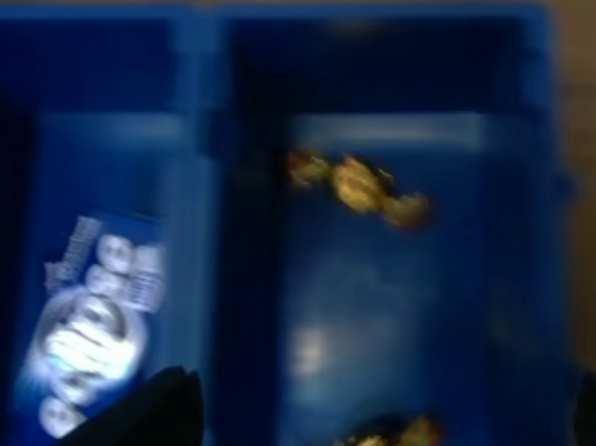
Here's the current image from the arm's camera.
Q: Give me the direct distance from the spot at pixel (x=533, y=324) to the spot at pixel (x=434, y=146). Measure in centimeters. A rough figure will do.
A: ~10 cm
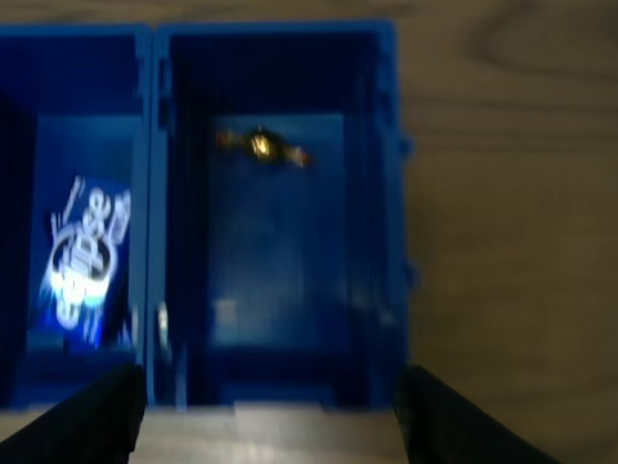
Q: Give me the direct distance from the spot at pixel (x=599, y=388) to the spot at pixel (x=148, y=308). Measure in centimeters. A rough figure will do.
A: ~26 cm
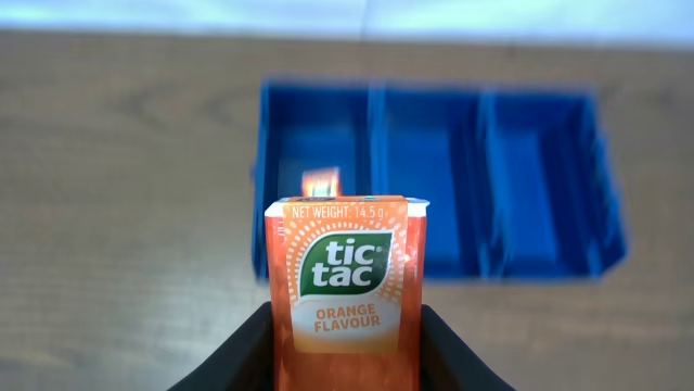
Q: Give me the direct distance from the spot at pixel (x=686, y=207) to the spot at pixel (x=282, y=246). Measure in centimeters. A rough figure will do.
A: ~51 cm
